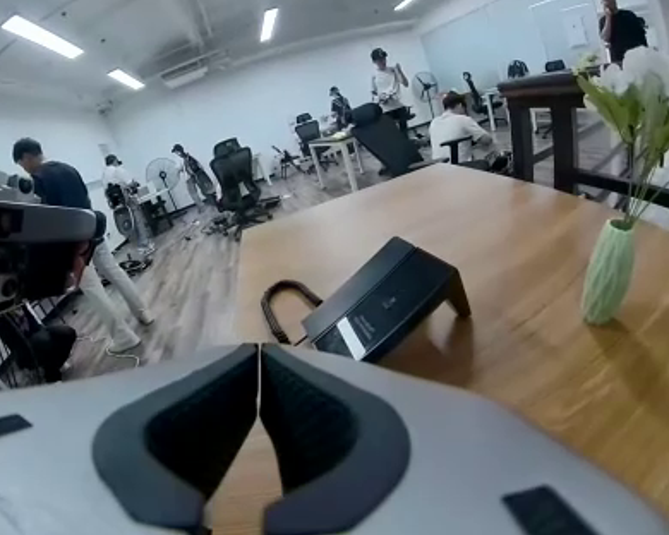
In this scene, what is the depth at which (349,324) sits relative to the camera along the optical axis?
1.117 ft

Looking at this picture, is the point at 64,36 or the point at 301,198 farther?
the point at 301,198

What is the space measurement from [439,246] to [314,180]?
13.429 ft

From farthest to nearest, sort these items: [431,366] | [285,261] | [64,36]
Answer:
[64,36] → [285,261] → [431,366]

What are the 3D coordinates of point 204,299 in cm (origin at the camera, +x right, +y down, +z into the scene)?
(-104.1, 29.5, 197.2)

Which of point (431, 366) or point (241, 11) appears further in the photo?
point (241, 11)

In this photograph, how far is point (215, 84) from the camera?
395.4 cm

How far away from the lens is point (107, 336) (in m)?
1.670

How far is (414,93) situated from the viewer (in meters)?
5.033

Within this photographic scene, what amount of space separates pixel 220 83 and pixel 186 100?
808 mm

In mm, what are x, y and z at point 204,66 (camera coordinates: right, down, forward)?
(-2312, -3882, 3600)

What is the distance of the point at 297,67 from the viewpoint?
168.39 inches

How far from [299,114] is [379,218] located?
4.973 meters

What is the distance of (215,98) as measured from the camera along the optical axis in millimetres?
4058

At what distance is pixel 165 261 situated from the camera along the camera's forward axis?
9.202ft

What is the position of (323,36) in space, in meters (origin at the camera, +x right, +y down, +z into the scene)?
(0.069, -4.642, 4.105)

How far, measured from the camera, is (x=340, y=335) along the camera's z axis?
13.33 inches

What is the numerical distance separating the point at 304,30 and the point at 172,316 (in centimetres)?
555.2

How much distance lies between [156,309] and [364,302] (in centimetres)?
224.8

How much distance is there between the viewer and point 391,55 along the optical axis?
463.3 cm

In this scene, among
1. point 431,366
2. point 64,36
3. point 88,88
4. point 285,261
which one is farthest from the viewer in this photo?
point 88,88

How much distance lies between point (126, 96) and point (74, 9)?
9.687 ft
